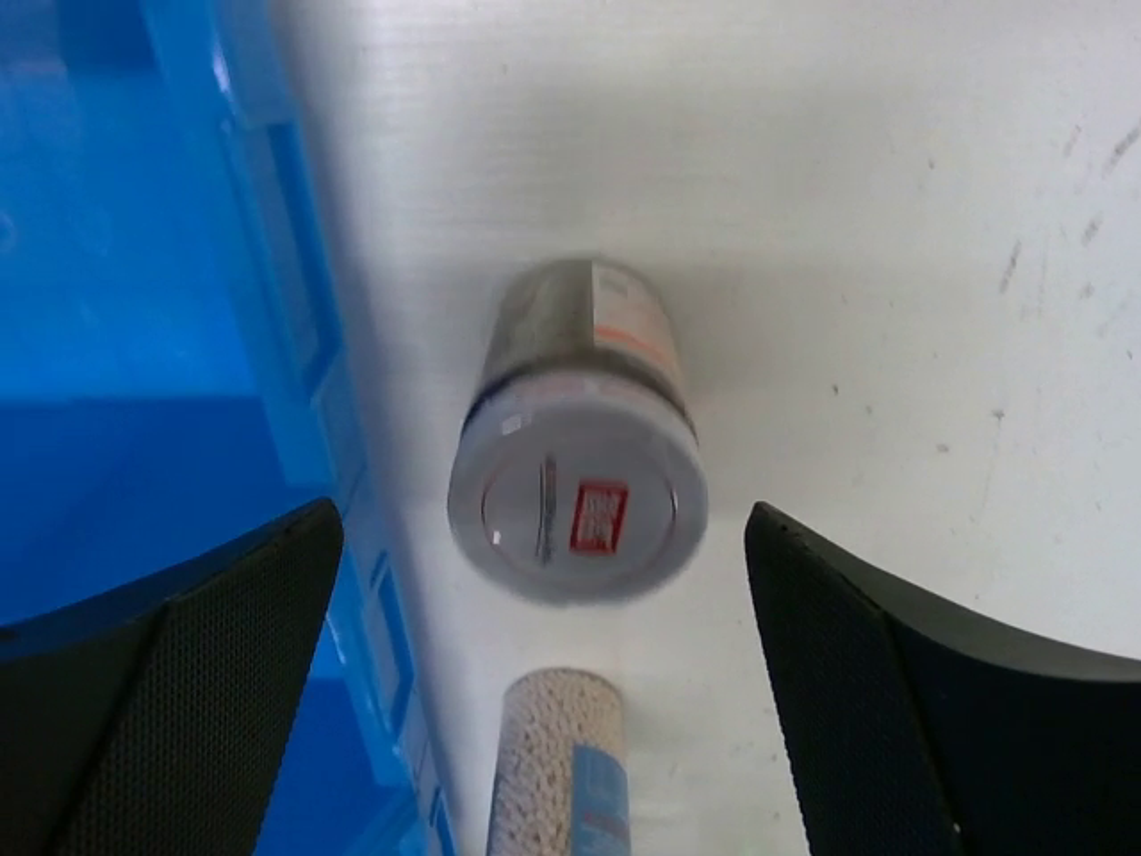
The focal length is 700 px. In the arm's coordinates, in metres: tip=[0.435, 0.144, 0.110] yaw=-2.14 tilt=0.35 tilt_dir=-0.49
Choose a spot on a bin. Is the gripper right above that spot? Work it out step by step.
Bin: at (145, 302)
Going straight down, the gripper lands at: (544, 490)
Gap right in the image ~ -0.139 m
Gap up in the image ~ 0.010 m
Image right, in the arm's axes = (cos(yaw), sin(yaw)) = (cos(-2.14), sin(-2.14)) = (-0.539, -0.842)
Image up, in the arm's axes = (-sin(yaw), cos(yaw)) = (0.842, -0.539)
Move = gap right * image right + gap up * image up = -0.139 * (-0.539, -0.842) + 0.010 * (0.842, -0.539) = (0.083, 0.112) m
Target = tip + move = (0.435, 0.144) + (0.083, 0.112) = (0.518, 0.256) m
Length of the move = sqrt(0.083**2 + 0.112**2) = 0.139 m
Lined up (within 0.02 m)? 0.139 >= 0.02, so no
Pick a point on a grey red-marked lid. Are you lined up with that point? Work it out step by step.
Grey red-marked lid: at (578, 484)
Going straight down, the gripper lands at: (544, 490)
Gap right in the image ~ 0.008 m
Gap up in the image ~ 0.001 m
Image right, in the arm's axes = (cos(yaw), sin(yaw)) = (cos(-2.14), sin(-2.14)) = (-0.539, -0.842)
Image up, in the arm's axes = (-sin(yaw), cos(yaw)) = (0.842, -0.539)
Move = gap right * image right + gap up * image up = 0.008 * (-0.539, -0.842) + 0.001 * (0.842, -0.539) = (-0.003, -0.007) m
Target = tip + move = (0.435, 0.144) + (-0.003, -0.007) = (0.432, 0.137) m
Length of the move = sqrt((-0.003)**2 + (-0.007)**2) = 0.008 m
Lined up (within 0.02 m)? 0.008 < 0.02, so yes
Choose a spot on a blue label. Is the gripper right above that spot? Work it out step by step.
Blue label: at (601, 805)
Going straight down, the gripper lands at: (544, 490)
Gap right in the image ~ 0.019 m
Gap up in the image ~ -0.180 m
Image right, in the arm's axes = (cos(yaw), sin(yaw)) = (cos(-2.14), sin(-2.14)) = (-0.539, -0.842)
Image up, in the arm's axes = (-sin(yaw), cos(yaw)) = (0.842, -0.539)
Move = gap right * image right + gap up * image up = 0.019 * (-0.539, -0.842) + (-0.180) * (0.842, -0.539) = (-0.162, 0.081) m
Target = tip + move = (0.435, 0.144) + (-0.162, 0.081) = (0.273, 0.225) m
Length of the move = sqrt((-0.162)**2 + 0.081**2) = 0.181 m
Lined up (within 0.02 m)? 0.181 >= 0.02, so no
